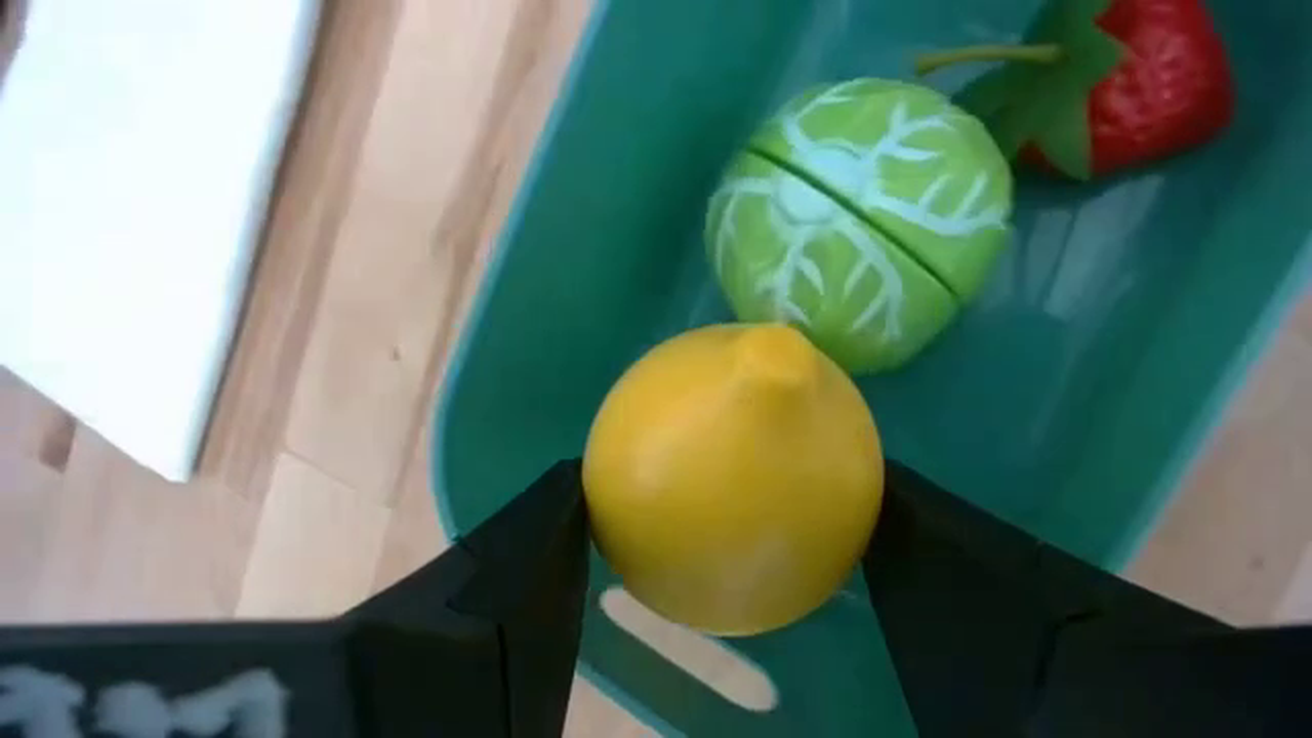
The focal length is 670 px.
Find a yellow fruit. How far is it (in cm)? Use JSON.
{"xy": [730, 458], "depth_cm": 8.1}
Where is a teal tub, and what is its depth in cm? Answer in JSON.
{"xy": [1050, 411], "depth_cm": 13.2}
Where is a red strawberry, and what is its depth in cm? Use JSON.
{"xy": [1110, 95], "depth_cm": 10.6}
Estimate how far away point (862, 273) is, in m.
0.106
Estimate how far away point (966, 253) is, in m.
0.107
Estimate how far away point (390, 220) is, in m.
0.186
